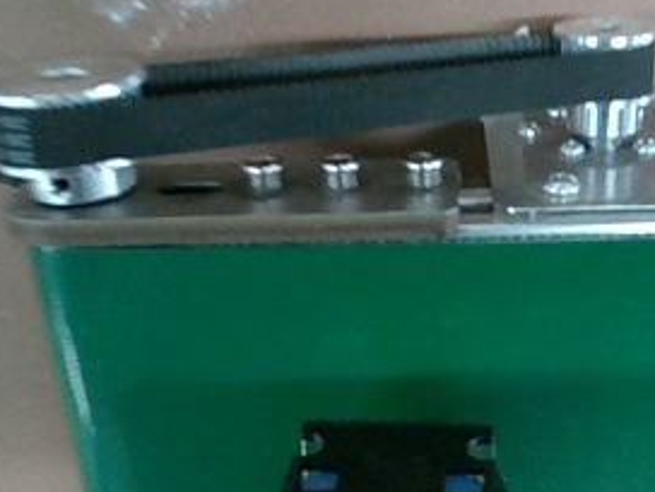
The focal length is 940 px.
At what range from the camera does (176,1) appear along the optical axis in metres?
0.219

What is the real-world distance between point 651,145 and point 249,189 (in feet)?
0.271

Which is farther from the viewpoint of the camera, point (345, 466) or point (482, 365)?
point (482, 365)

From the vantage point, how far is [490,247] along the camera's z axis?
0.163 meters

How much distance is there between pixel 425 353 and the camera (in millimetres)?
174

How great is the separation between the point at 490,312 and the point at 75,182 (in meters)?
0.077

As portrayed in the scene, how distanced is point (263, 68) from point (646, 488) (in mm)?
113

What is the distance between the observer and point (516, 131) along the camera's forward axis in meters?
0.185

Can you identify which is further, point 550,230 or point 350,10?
point 350,10

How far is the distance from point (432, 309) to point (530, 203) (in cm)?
2.6

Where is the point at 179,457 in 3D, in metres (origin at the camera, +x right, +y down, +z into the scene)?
(-0.029, 0.042, 0.191)

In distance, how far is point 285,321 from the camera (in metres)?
0.174

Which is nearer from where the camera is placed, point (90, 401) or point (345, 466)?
point (345, 466)

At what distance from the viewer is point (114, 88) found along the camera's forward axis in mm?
166

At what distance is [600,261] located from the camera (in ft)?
0.533

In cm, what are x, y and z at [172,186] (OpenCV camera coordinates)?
(-2.7, -1.1, 17.4)

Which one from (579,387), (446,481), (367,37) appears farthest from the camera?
(367,37)

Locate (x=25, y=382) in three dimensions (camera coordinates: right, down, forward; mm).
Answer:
(-81, 37, 269)

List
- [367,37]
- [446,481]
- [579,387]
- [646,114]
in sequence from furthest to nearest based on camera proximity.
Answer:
[367,37]
[646,114]
[579,387]
[446,481]

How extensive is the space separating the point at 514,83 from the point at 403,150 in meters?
0.032

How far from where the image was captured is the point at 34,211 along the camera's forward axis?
0.572 ft

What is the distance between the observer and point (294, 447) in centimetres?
18.7

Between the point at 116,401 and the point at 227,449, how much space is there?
23 mm
